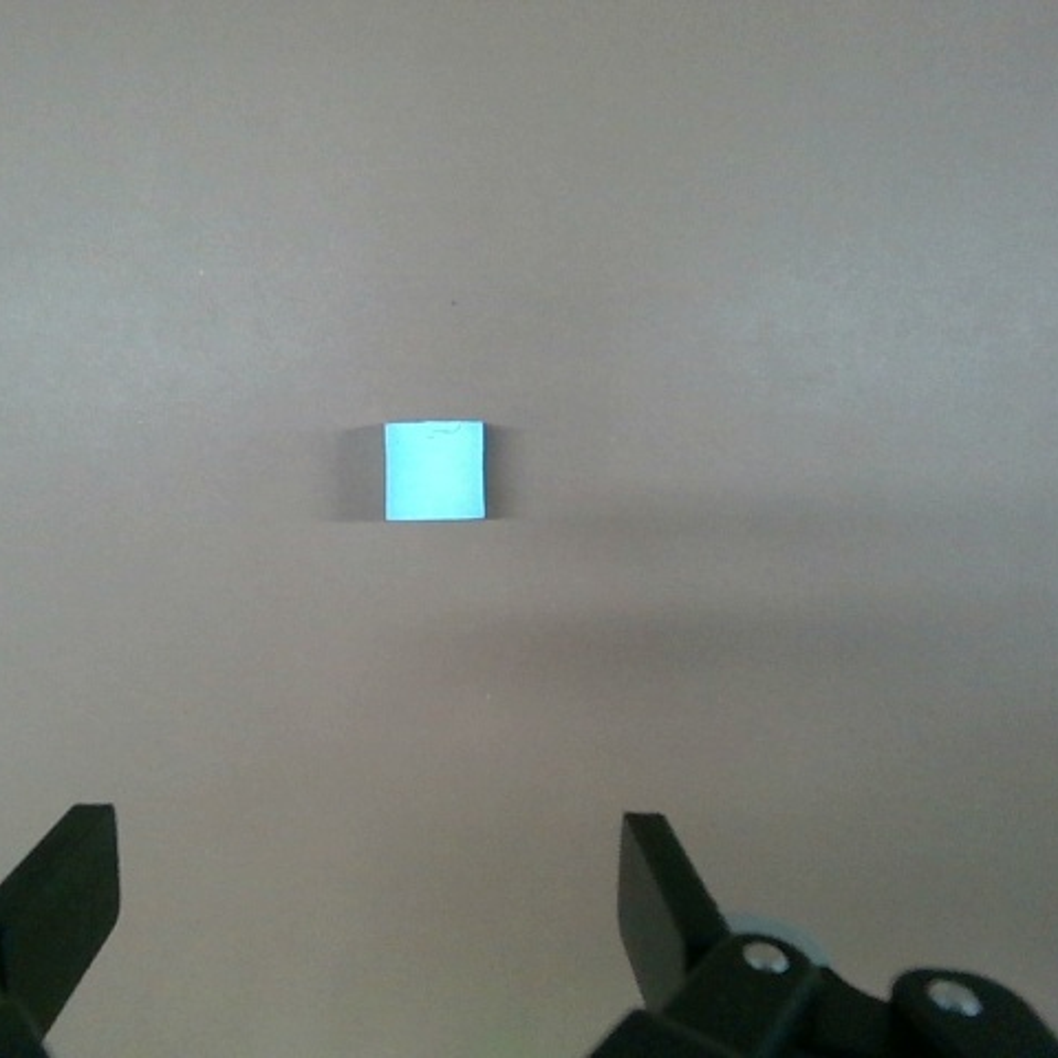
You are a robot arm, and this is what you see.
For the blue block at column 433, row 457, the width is 60 millimeters.
